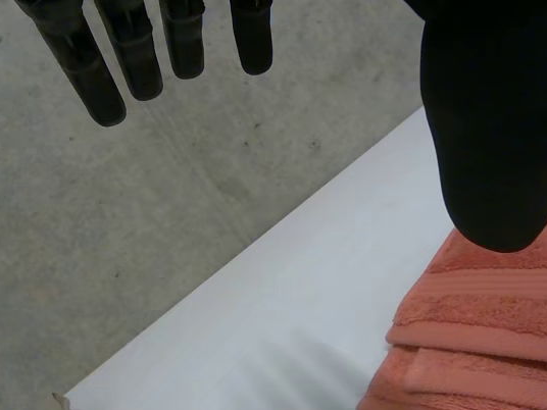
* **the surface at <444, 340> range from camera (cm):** 26.0
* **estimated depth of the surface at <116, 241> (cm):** 63.8
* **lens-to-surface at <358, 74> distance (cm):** 80.2
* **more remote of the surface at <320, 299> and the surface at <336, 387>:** surface at <320, 299>
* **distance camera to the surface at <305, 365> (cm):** 33.5
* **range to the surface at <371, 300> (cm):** 36.1
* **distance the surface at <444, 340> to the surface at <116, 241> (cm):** 52.4
